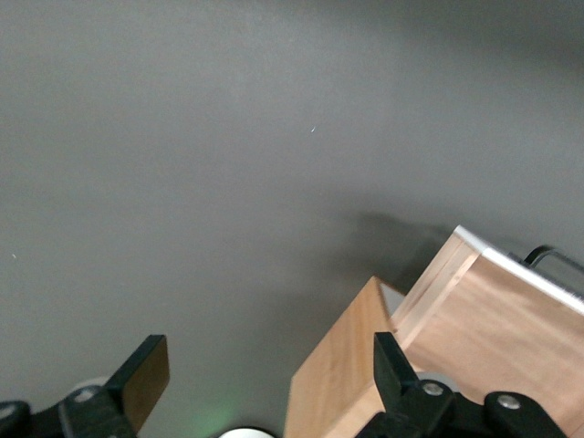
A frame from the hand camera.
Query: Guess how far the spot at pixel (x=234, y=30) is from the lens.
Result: 49.2 centimeters
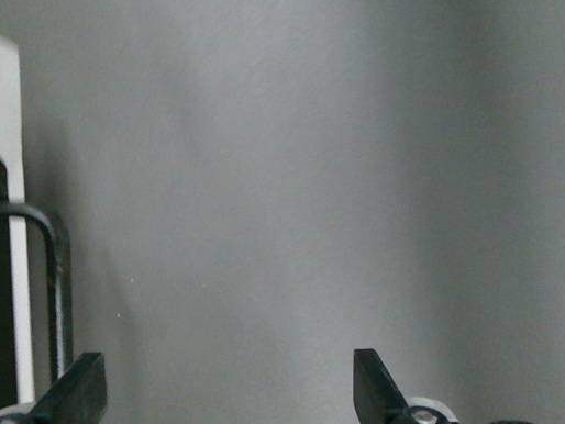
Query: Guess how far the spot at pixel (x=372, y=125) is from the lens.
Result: 35.4 centimeters
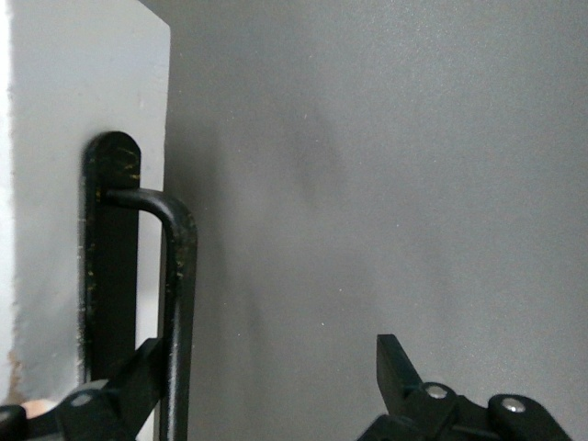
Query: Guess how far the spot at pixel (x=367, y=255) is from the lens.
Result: 27.6 centimeters
